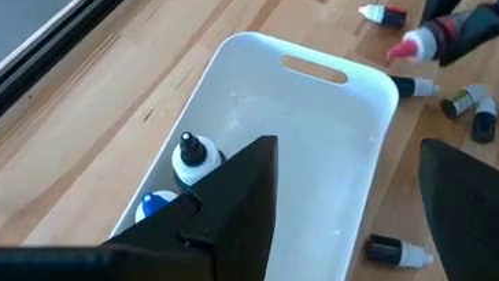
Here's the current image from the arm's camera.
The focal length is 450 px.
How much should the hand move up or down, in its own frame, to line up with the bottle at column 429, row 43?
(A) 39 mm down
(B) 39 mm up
(A)
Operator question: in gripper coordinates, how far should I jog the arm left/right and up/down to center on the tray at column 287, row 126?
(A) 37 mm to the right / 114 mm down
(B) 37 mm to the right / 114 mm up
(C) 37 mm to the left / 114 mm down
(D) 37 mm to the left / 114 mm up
(C)
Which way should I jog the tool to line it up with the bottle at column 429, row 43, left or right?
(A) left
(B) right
(B)
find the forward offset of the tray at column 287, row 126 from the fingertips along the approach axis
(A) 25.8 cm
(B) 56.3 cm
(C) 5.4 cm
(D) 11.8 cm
(A)
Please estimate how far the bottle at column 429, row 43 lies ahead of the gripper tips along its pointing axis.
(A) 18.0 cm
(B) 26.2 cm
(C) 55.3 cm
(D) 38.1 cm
(B)
